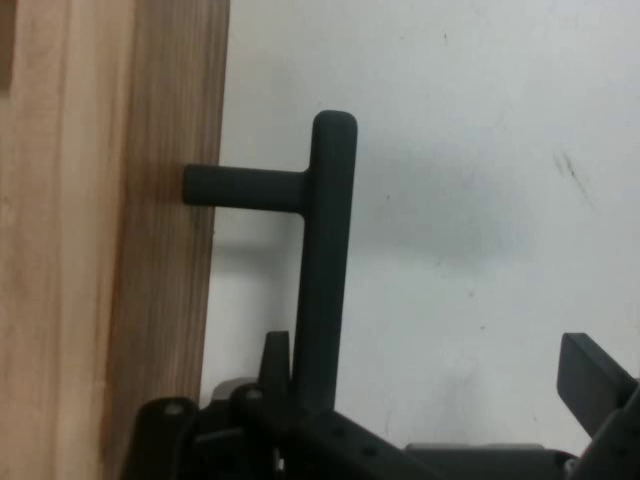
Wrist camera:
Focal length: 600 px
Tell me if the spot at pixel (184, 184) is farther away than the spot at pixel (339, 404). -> No.
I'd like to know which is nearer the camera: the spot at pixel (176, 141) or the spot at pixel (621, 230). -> The spot at pixel (176, 141).
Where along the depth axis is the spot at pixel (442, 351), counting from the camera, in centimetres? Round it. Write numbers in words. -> Twenty-seven centimetres.
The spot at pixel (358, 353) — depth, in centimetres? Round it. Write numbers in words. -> Twenty-seven centimetres.
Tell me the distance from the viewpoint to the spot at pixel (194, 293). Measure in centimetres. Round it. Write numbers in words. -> Twenty-four centimetres.
